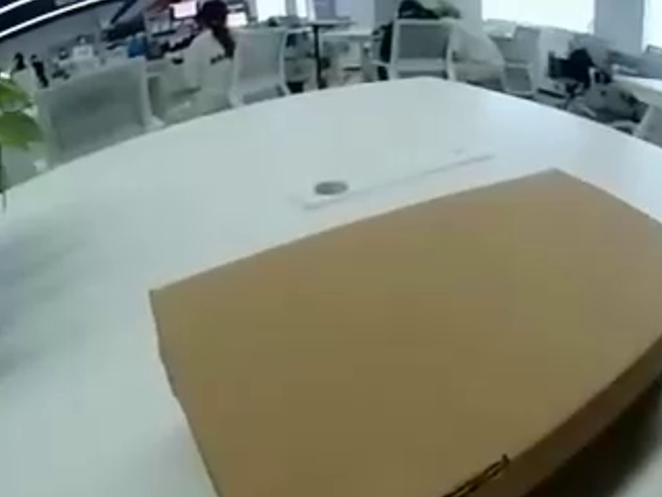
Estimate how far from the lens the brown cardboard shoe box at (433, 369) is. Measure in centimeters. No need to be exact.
About 15 centimeters

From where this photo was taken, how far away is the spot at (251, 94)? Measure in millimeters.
About 2540 millimeters

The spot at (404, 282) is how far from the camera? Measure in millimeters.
About 192 millimeters

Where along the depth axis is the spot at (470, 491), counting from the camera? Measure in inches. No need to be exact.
About 4 inches

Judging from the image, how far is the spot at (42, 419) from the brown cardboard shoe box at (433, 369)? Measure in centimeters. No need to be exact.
About 27 centimeters

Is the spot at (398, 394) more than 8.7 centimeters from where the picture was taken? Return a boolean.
True

